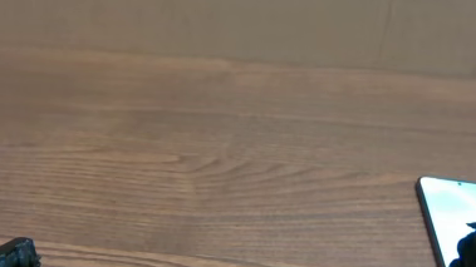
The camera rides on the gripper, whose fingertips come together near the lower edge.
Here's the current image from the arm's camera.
the phone @ <457, 202> offset left or right of the fingertips ... right 7.5 inches
the phone @ <457, 202> forward distance from tips along the tool axis ... 8.4 inches
